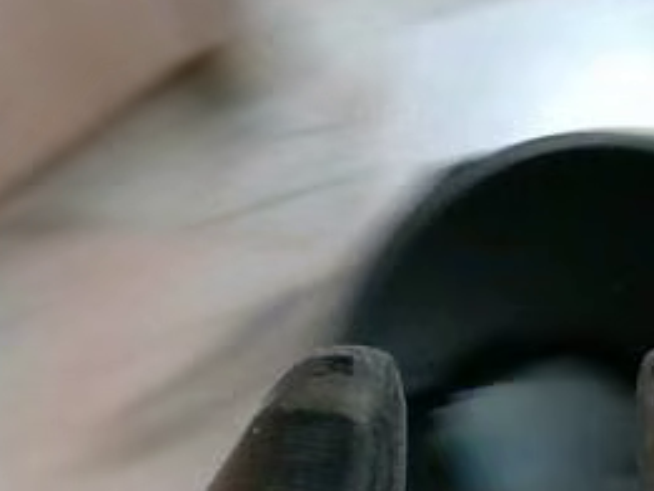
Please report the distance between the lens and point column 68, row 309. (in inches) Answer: The camera is 32.4 in from point column 68, row 309.
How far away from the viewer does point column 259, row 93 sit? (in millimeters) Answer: Around 863 mm.
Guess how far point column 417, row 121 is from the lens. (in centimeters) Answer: About 83.6 cm.
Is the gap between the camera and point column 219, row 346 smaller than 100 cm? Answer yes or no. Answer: yes
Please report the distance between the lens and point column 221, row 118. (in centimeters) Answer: Depth: 85.9 cm.
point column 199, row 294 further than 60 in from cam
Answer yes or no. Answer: no
